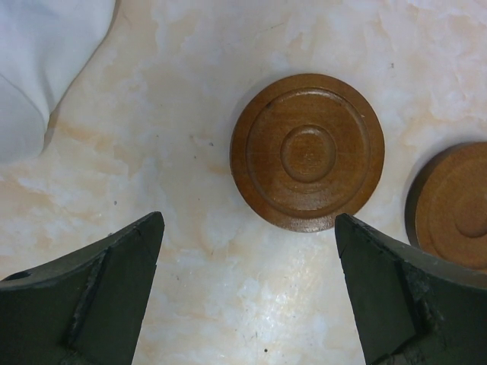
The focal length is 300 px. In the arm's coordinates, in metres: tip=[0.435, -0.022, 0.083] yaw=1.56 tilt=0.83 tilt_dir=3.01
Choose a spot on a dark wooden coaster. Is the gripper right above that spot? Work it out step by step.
Dark wooden coaster: at (307, 151)
Where the gripper would land: (239, 205)
Error right in the image ≈ 0.049 m
Error up in the image ≈ 0.039 m
Image right, in the arm's axes = (cos(yaw), sin(yaw)) = (cos(1.56), sin(1.56)) = (0.011, 1.000)
Image up, in the arm's axes = (-sin(yaw), cos(yaw)) = (-1.000, 0.011)
Move = error right × image right + error up × image up = 0.049 × (0.011, 1.000) + 0.039 × (-1.000, 0.011) = (-0.038, 0.049) m
Goal = tip + move = (0.435, -0.022) + (-0.038, 0.049) = (0.397, 0.027) m
Distance to move = √((-0.038)² + 0.049²) = 0.062 m
Lined up (within 0.02 m)? 0.062 ≥ 0.02, so no
